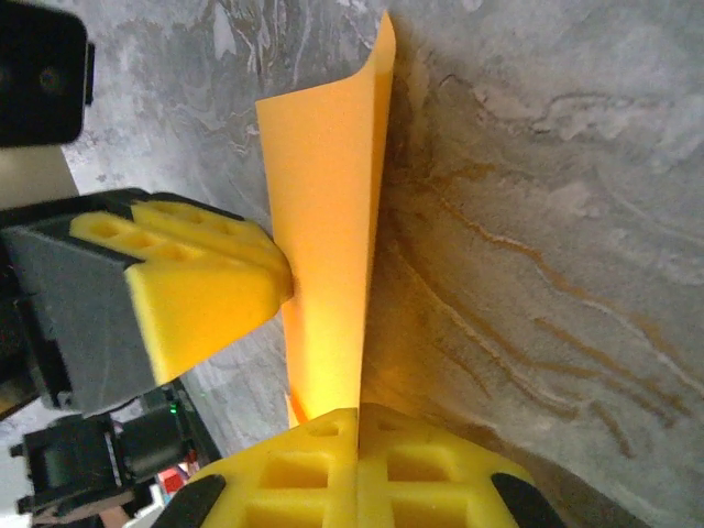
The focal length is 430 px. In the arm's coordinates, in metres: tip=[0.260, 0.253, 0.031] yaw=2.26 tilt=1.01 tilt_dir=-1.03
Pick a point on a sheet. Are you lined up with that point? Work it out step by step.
Sheet: pixel (330, 242)
Where the gripper would land if it went straight down: (419, 399)
Offset right in the picture ≈ -0.030 m
Offset up in the picture ≈ 0.033 m
Picture right, in the arm's axes = (cos(yaw), sin(yaw)) = (cos(2.26), sin(2.26)) = (-0.636, 0.772)
Picture up, in the arm's axes = (-sin(yaw), cos(yaw)) = (-0.772, -0.636)
Move = offset right * picture right + offset up * picture up = -0.030 * (-0.636, 0.772) + 0.033 * (-0.772, -0.636) = (-0.006, -0.044) m
Target = tip + move = (0.260, 0.253) + (-0.006, -0.044) = (0.254, 0.209) m
Distance to move = sqrt((-0.006)^2 + (-0.044)^2) = 0.044 m
Lined up (within 0.02 m)? 0.044 >= 0.02, so no
